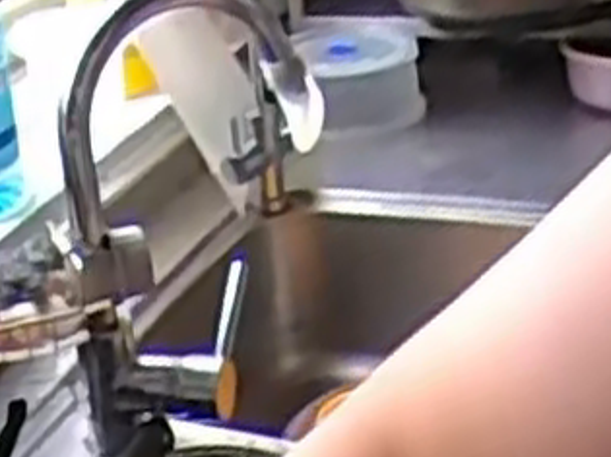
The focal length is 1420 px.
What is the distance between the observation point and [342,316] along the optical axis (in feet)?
5.172

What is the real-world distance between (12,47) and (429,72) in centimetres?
56.2

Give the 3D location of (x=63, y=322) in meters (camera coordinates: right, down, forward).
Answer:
(-0.167, 0.065, 0.971)

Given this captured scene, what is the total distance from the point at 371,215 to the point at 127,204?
10.38 inches

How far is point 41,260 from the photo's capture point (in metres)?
1.021

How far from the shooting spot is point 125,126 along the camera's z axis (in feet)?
5.481

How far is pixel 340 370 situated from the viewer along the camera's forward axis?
5.145 feet

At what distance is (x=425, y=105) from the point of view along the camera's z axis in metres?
1.736

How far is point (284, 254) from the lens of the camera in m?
1.507

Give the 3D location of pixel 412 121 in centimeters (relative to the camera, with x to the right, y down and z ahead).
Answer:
(12.3, -12.7, 171.9)

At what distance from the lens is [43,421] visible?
3.540 ft

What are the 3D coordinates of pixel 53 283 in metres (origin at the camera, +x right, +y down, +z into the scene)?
(-0.178, 0.039, 0.996)

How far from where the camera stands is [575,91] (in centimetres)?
168.4

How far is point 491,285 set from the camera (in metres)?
0.392
